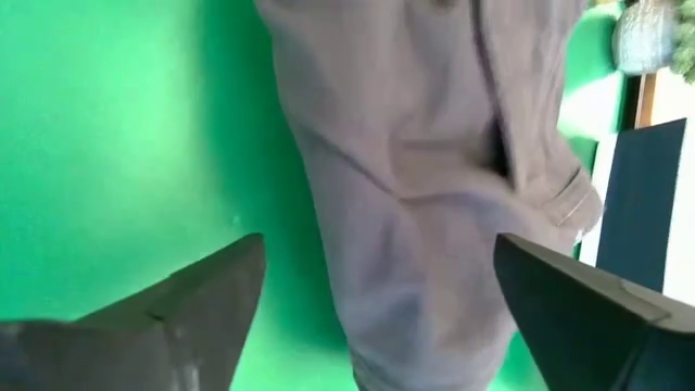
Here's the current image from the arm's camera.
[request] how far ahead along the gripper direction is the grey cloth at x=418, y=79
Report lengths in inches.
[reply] Around 2.0 in
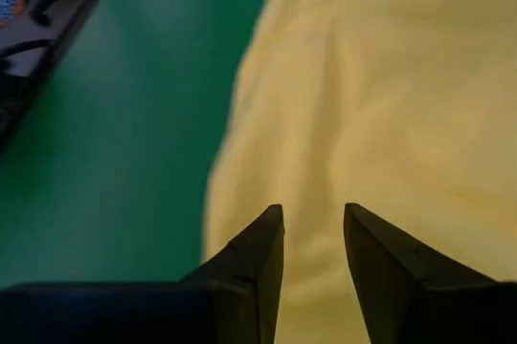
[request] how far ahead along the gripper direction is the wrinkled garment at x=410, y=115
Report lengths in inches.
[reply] Around 3.6 in
